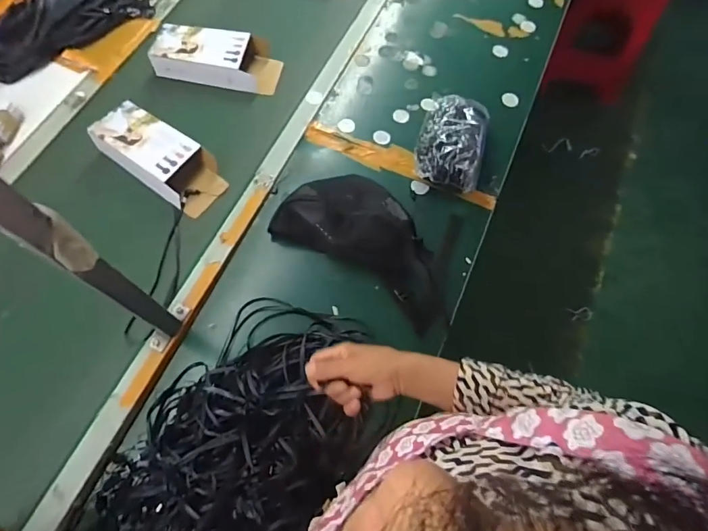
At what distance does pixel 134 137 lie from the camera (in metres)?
0.78

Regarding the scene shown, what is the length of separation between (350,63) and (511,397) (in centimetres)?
77.5

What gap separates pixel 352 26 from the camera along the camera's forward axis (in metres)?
0.97

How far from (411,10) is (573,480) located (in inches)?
41.65

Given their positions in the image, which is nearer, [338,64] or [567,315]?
[338,64]

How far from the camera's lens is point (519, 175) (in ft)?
5.67

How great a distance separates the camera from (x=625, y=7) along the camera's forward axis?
151.9 cm

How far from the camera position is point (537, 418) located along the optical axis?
0.29 metres

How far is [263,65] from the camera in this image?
3.036ft

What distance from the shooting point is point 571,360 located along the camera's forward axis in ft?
4.96

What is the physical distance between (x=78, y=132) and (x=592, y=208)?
5.170 feet

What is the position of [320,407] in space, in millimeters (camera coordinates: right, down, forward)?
(-50, 212, 640)

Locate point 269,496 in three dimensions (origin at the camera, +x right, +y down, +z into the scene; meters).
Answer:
(-0.117, 0.319, 0.590)

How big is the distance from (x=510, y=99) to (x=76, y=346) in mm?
962

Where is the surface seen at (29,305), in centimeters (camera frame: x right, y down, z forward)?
(-54.9, 6.8, 72.5)

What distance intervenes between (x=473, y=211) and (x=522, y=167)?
1.05m

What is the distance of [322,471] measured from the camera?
2.049ft

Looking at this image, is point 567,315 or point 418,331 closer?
point 418,331

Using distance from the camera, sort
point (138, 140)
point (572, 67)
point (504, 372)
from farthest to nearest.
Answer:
point (572, 67) → point (138, 140) → point (504, 372)

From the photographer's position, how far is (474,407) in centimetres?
45.1

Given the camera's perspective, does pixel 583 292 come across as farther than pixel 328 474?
Yes

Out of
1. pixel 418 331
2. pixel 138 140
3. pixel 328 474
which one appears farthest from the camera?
pixel 138 140

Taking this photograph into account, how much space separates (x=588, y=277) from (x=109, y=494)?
150.3 cm
